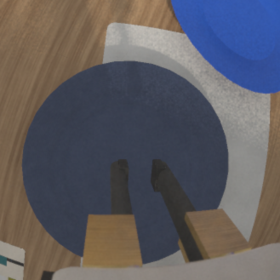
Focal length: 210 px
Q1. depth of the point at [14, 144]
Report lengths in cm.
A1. About 21 cm.

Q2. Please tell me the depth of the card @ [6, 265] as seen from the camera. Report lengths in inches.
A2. About 8 in.

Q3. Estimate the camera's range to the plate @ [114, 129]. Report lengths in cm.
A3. About 22 cm.

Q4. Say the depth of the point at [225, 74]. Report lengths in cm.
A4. About 23 cm.

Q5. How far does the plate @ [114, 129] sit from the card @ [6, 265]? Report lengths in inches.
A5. About 9 in.

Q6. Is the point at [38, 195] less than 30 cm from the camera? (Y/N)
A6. Y.

